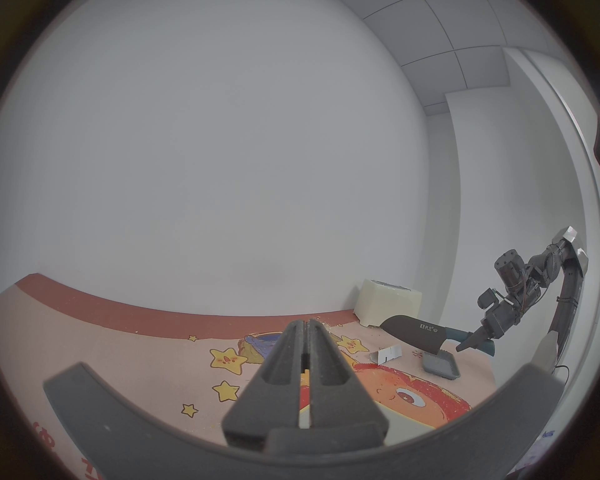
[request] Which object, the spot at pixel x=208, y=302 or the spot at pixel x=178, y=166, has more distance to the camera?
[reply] the spot at pixel x=208, y=302
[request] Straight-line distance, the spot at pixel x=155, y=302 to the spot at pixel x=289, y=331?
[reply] 37.5 centimetres
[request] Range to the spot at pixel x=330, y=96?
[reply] 48.4 centimetres
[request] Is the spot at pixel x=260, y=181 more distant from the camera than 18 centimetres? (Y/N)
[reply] Y
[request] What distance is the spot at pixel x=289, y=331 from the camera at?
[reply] 7.3 centimetres
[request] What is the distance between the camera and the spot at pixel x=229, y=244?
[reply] 36.0 centimetres
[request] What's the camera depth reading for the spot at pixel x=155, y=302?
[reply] 26.6 centimetres
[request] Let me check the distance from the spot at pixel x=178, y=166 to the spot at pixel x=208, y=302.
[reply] 31.2 centimetres
